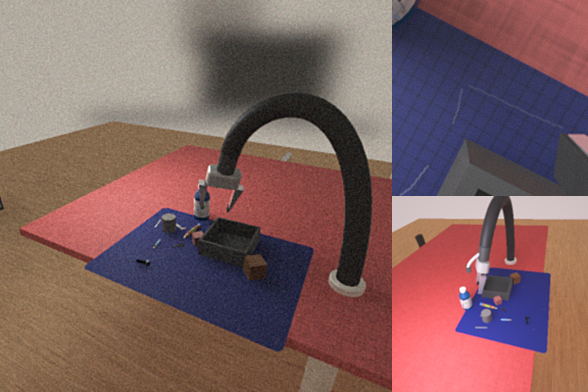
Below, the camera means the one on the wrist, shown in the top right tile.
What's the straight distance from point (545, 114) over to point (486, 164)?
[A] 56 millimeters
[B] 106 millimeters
A
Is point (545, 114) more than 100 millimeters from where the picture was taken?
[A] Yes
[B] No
A
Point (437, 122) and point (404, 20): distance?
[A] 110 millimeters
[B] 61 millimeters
B
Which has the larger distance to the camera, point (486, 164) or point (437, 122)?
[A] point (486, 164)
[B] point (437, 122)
B
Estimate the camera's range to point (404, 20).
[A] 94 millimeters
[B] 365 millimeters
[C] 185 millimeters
C
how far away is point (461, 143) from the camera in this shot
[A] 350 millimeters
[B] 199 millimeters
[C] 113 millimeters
B
